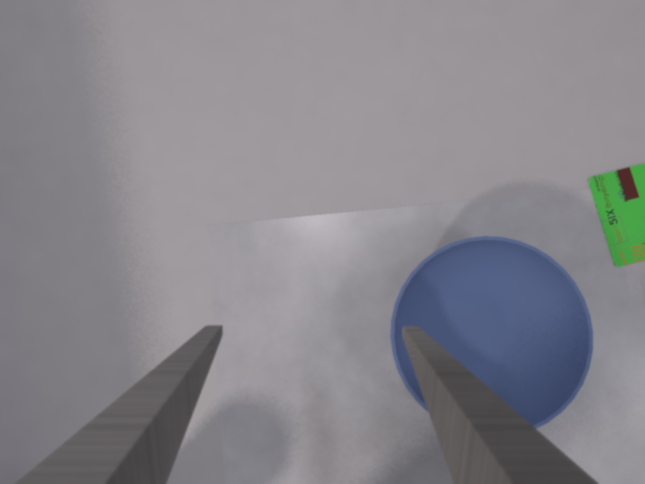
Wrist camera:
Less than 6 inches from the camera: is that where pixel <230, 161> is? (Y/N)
N
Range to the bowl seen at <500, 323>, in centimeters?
34.2 centimeters
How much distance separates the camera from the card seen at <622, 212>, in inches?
13.6 inches
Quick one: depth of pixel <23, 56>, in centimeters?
38.7 centimeters
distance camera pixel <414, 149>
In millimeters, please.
361 millimeters
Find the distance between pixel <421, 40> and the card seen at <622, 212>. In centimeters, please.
24.6 centimeters
